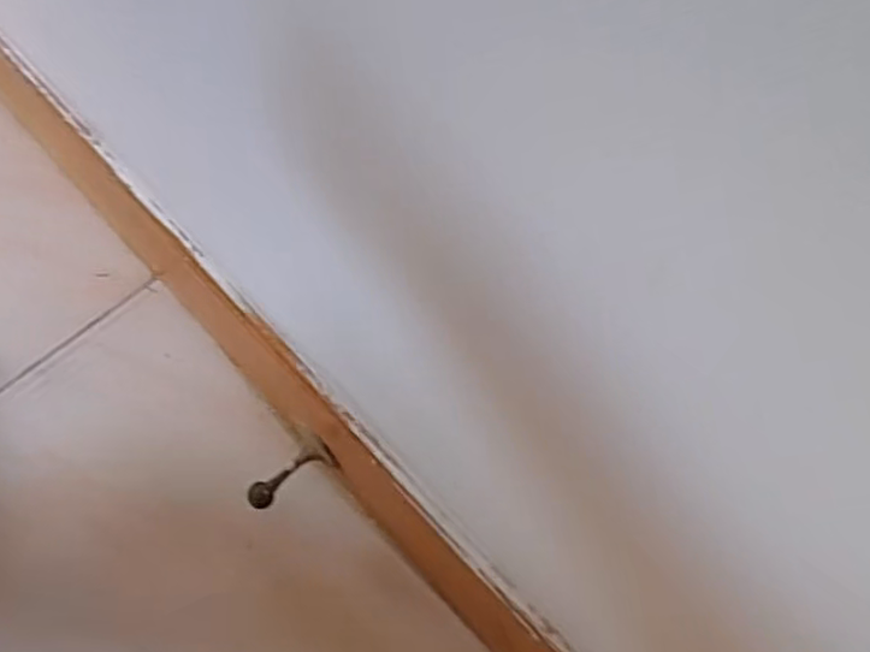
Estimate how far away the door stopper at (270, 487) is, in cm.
56.2
